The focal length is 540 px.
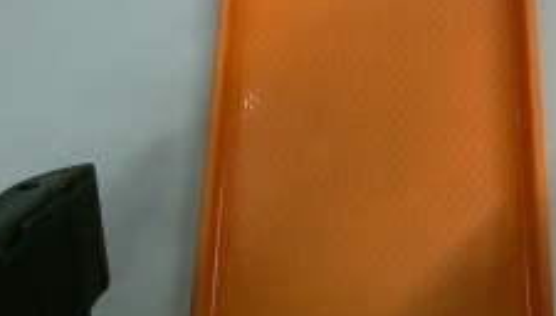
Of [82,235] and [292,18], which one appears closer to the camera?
[82,235]

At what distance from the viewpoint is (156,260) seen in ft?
0.417

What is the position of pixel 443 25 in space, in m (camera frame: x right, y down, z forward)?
(0.042, -0.034, 0.134)

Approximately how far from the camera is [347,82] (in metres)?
0.132

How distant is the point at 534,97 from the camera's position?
0.404 ft

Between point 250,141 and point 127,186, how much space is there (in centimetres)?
3.2

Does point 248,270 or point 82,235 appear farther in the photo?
point 248,270

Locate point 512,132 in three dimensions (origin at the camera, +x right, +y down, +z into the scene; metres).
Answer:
(0.056, -0.006, 0.125)

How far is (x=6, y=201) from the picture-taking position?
0.079 meters

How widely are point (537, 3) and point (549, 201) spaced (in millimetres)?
52

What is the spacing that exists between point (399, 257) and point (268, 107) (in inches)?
1.89

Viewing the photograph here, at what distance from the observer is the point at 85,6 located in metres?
0.150

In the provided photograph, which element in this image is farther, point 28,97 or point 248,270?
point 28,97

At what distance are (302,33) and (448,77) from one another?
38 mm

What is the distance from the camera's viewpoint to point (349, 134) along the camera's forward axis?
12.9 cm

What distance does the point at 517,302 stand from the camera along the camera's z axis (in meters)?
0.114

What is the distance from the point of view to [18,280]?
70mm
